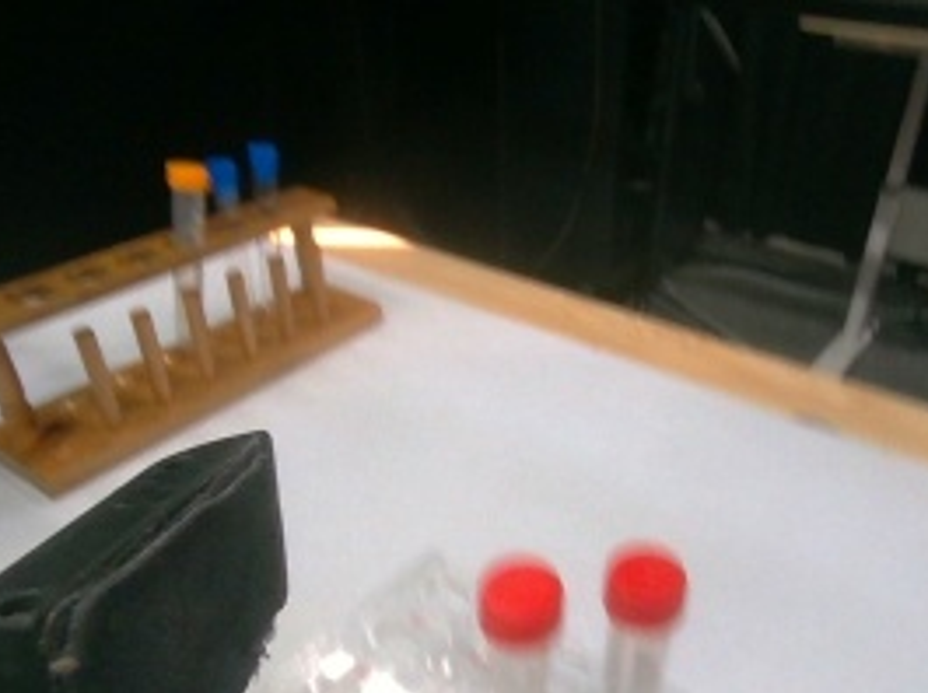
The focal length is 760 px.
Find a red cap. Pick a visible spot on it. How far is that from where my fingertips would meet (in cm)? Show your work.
Where the fingertips would meet: pixel (633, 463), depth ≈ 11.2 cm
Red cap: pixel (642, 575), depth ≈ 19.1 cm
Ahead = object depth − fingertip depth = 19.1 − 11.2 = 7.9 cm
Right of the fingertips ≈ 0.9 cm
Down from the fingertips ≈ 3.3 cm
Straight-line distance = √(ahead² + right² + down²) = √(7.9² + 0.9² + 3.3²) = 8.6 cm
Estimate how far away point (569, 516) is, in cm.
39.3
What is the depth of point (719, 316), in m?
1.950
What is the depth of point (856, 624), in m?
0.341
